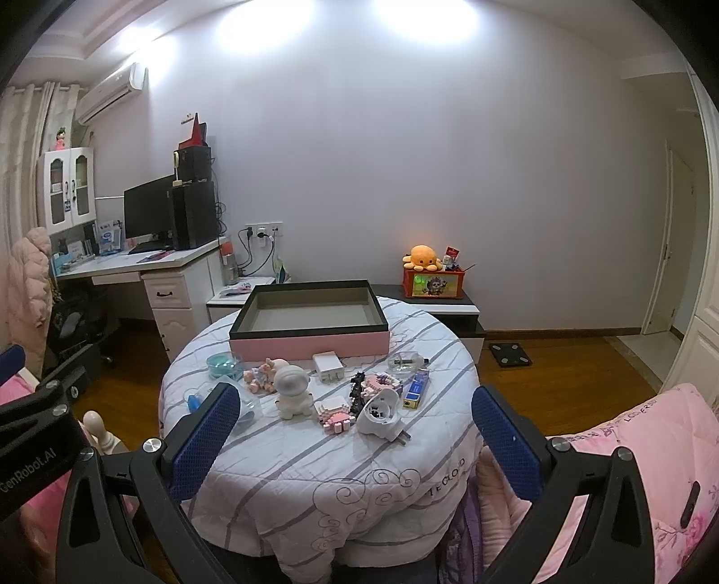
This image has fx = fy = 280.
Camera distance of the round table at (314, 467) in centimetres?
27.7 cm.
the depth at the surface at (261, 81) in centimetres?
119.3 cm.
What depth does the camera see the pink tray at (310, 343) at in centimetres?
46.5 cm.
Depth check: is the surface at (218, 266) in front of the surface at (450, 514) from the camera's point of view?
No.
I want to know how far the round table at (314, 467) is from the pink tray at (310, 343). (Unit: centimetres)
22.6 cm.
Between the surface at (296, 154) and the surface at (559, 434), which is further from where the shot was taken?
The surface at (296, 154).
